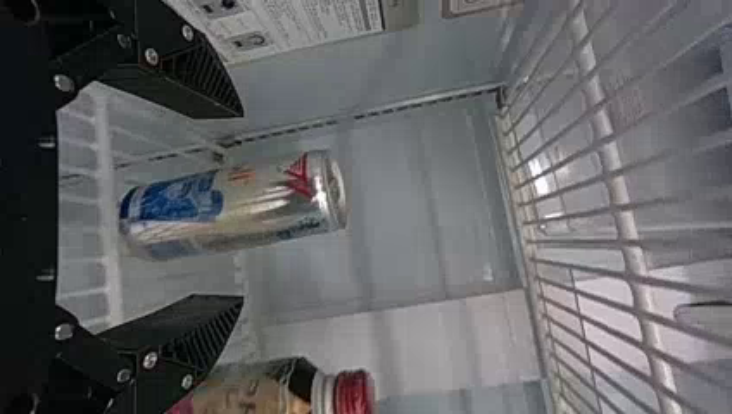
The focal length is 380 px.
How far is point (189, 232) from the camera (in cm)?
22.3
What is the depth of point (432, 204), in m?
0.378
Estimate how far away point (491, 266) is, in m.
0.366
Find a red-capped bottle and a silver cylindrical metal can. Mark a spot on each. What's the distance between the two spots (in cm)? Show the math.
Red-capped bottle: pixel (251, 390), depth ≈ 21.7 cm
Silver cylindrical metal can: pixel (233, 206), depth ≈ 21.9 cm
Gap across the image ≈ 10.8 cm
Depth gap = 21.9 − 21.7 = 0.2 cm
Distance = √(gap across the image² + depth gap²) = √(10.8² + 0.2²) = 10.8 cm
